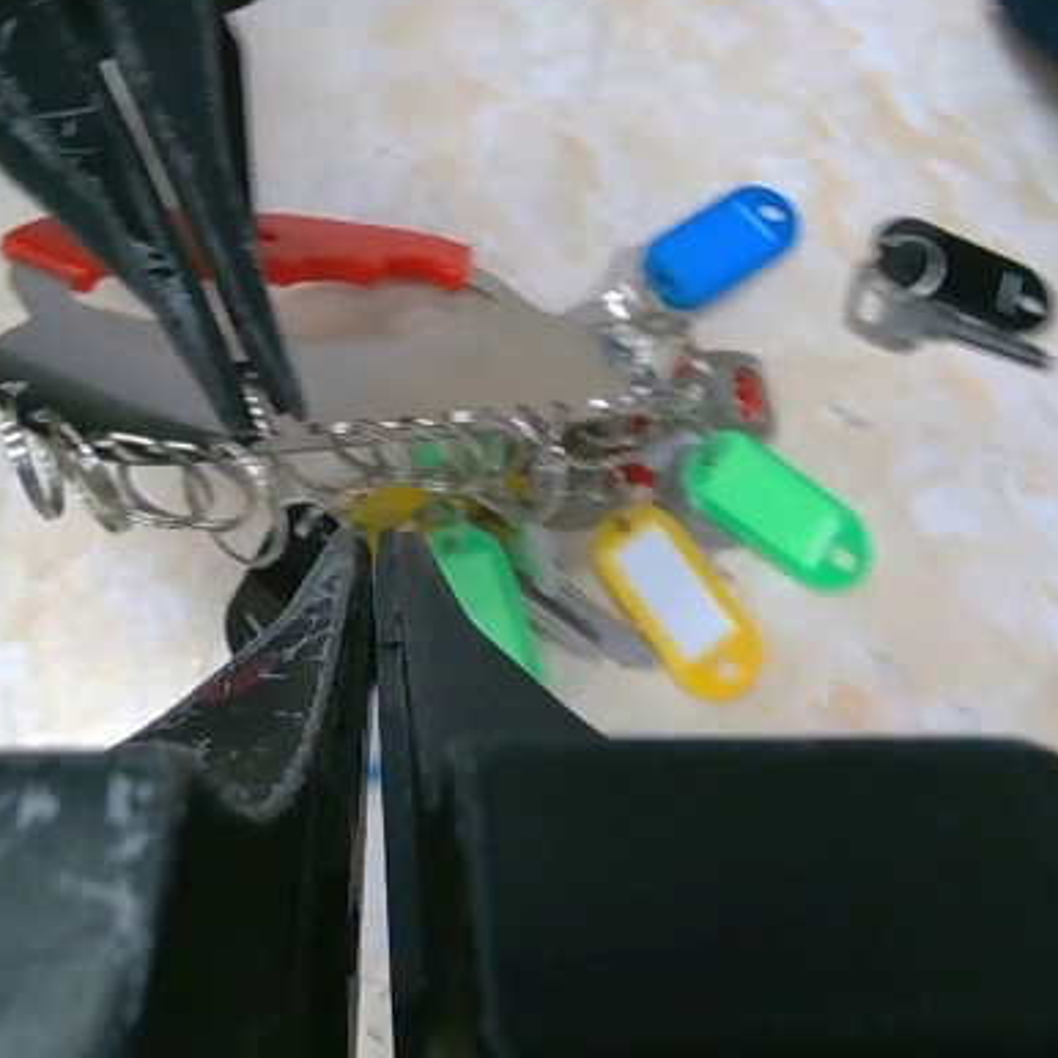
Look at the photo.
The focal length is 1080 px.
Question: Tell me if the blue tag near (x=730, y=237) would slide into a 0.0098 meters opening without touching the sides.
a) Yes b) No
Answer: b

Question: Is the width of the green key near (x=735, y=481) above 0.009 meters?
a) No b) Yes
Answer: b

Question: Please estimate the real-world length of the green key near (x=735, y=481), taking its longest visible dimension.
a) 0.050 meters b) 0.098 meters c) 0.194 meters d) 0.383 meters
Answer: a

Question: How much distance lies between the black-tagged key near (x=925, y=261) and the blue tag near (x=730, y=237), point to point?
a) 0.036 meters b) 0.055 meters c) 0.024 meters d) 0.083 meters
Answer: b

